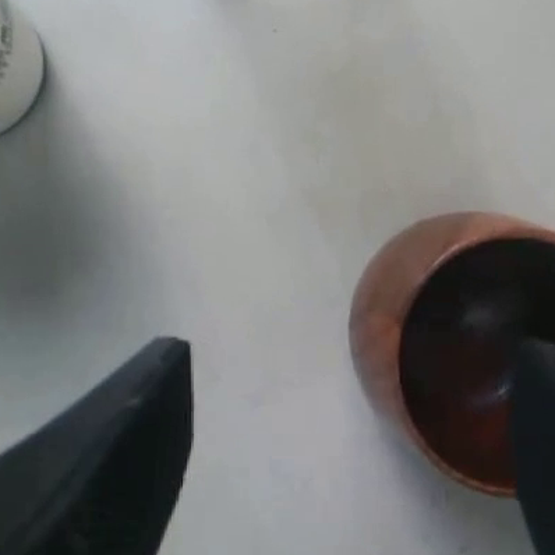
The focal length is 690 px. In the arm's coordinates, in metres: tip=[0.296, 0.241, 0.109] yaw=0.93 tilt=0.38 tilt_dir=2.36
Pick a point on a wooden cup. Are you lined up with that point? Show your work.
Wooden cup: at (465, 285)
Where the gripper would land: (330, 301)
Gap right in the picture ≈ 0.047 m
Gap up in the picture ≈ 0.007 m
Picture right, in the arm's axes = (cos(yaw), sin(yaw)) = (cos(0.93), sin(0.93)) = (0.598, 0.802)
Picture up, in the arm's axes = (-sin(yaw), cos(yaw)) = (-0.802, 0.598)
Move = gap right * picture right + gap up * picture up = 0.047 * (0.598, 0.802) + 0.007 * (-0.802, 0.598) = (0.022, 0.042) m
Goal = tip + move = (0.296, 0.241) + (0.022, 0.042) = (0.318, 0.283) m
Length of the move = sqrt(0.022^2 + 0.042^2) = 0.047 m
Lined up (within 0.02 m)? 0.047 >= 0.02, so no
